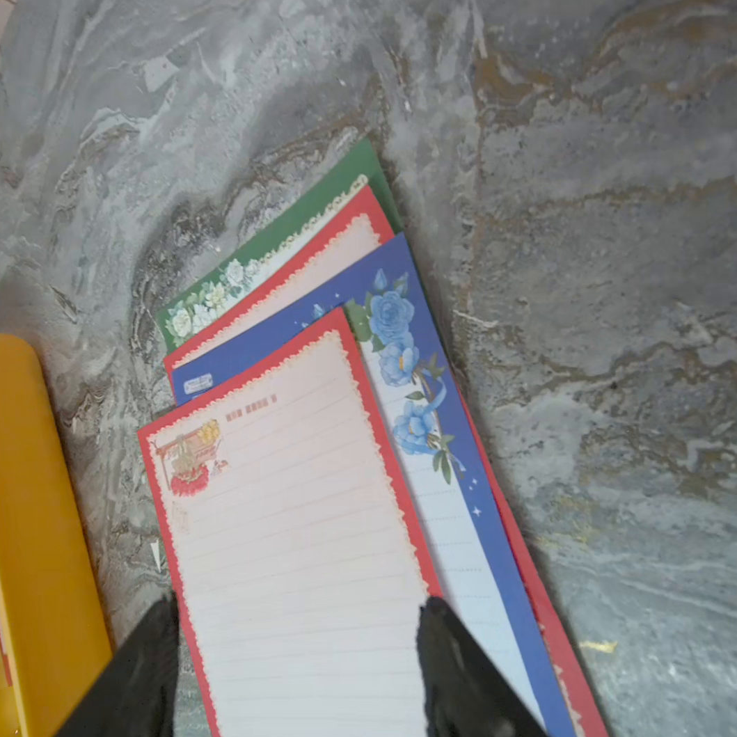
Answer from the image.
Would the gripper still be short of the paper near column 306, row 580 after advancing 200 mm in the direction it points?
no
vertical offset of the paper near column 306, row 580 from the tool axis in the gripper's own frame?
down: 106 mm
